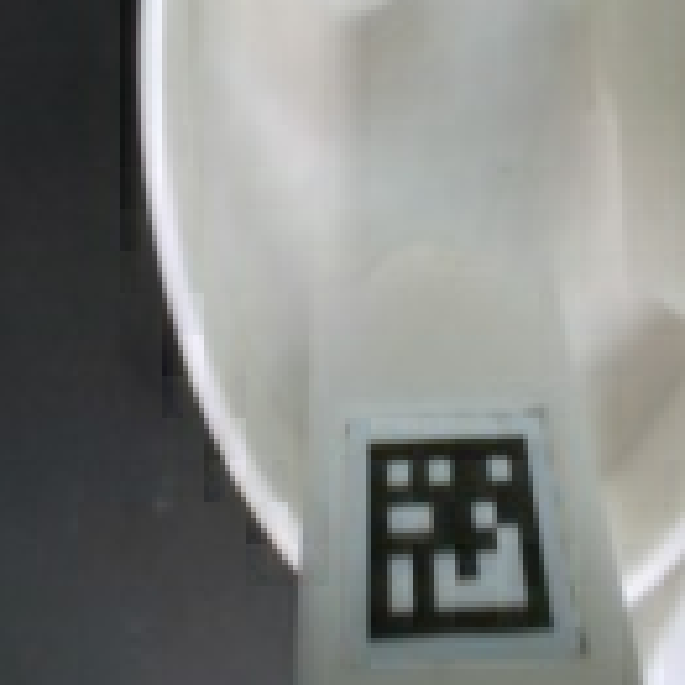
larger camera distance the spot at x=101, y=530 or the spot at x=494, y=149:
the spot at x=101, y=530
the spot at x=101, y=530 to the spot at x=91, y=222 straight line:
3.3 centimetres
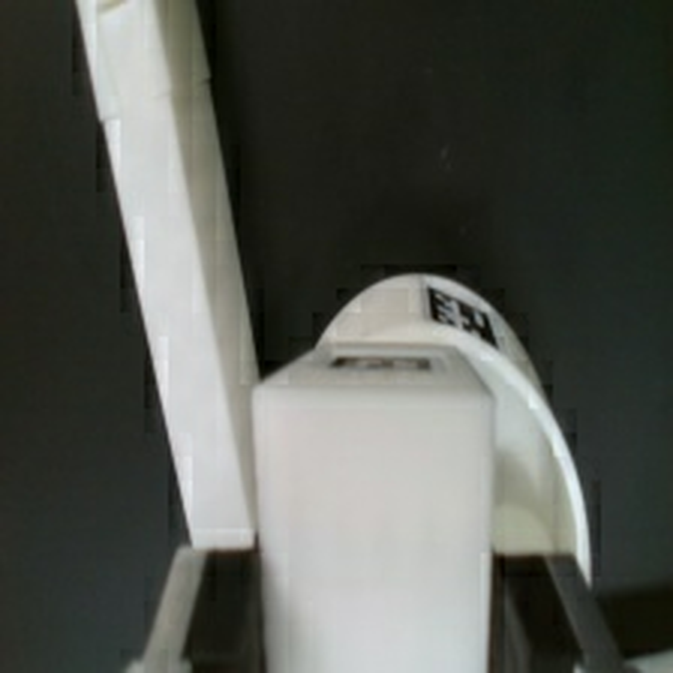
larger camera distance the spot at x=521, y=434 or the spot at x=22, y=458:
the spot at x=22, y=458
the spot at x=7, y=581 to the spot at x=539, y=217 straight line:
23.0 centimetres
